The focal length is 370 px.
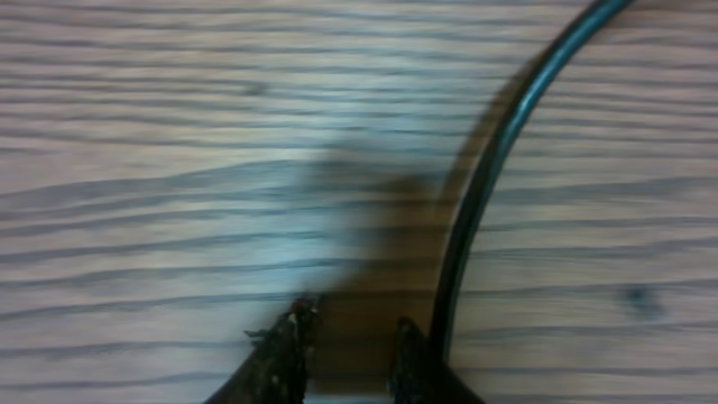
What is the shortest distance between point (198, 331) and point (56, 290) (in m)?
0.04

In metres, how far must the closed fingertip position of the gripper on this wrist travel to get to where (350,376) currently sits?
0.01

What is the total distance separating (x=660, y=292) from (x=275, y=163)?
110 millimetres

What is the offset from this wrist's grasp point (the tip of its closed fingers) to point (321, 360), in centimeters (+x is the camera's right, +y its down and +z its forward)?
(-0.9, 0.9, 0.5)

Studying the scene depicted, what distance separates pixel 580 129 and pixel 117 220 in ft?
0.43

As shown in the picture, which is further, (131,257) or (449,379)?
(131,257)

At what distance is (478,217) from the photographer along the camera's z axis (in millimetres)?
98

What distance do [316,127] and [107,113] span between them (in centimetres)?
5.9

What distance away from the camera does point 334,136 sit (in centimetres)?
10.0

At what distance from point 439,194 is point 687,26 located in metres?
0.08

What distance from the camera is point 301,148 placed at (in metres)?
0.10

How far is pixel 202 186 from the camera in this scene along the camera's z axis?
10.1 cm

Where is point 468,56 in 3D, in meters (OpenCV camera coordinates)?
(0.031, -0.039, 0.099)

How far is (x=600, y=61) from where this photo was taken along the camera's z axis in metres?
0.10

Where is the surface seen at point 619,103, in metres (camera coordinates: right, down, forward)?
(0.071, -0.026, 0.098)

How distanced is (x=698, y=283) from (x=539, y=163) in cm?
5.4

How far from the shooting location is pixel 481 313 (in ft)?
0.32

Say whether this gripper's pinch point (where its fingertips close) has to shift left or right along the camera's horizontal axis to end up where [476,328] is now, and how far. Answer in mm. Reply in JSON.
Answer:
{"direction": "right", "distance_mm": 33}

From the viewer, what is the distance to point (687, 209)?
0.319 ft

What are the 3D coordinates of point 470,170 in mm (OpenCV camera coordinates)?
(31, -8, 99)

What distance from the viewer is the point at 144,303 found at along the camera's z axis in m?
0.10

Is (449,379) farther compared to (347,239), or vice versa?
(347,239)

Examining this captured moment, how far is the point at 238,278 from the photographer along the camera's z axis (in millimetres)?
101
